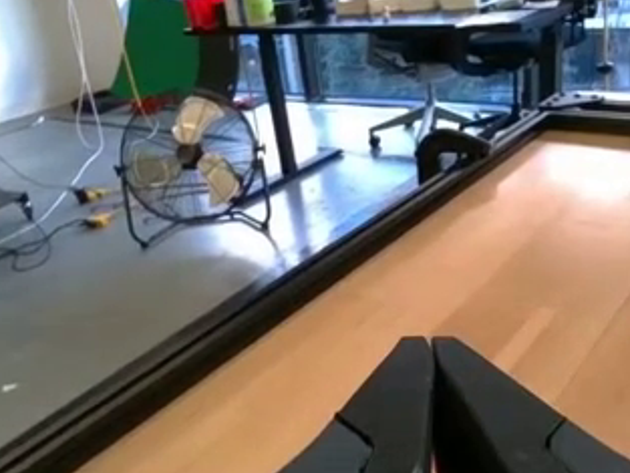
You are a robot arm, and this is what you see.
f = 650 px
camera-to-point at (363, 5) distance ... 8.0 feet
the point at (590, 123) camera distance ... 2.4 feet
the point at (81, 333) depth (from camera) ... 7.0 feet
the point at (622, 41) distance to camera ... 9.3 feet
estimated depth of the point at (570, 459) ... 0.2 feet
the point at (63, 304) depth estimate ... 7.7 feet
